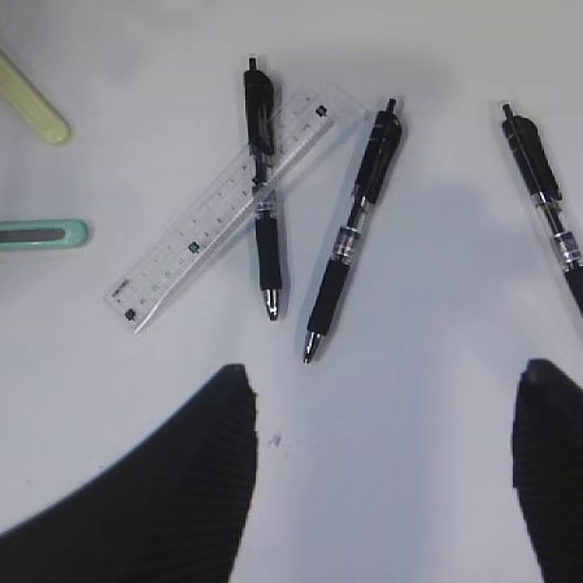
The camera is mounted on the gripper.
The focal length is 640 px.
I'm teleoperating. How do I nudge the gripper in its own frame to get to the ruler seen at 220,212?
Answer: Left by 8.2 cm, down by 5.2 cm, forward by 22.3 cm
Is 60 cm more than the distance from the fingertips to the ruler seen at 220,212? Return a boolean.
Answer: True
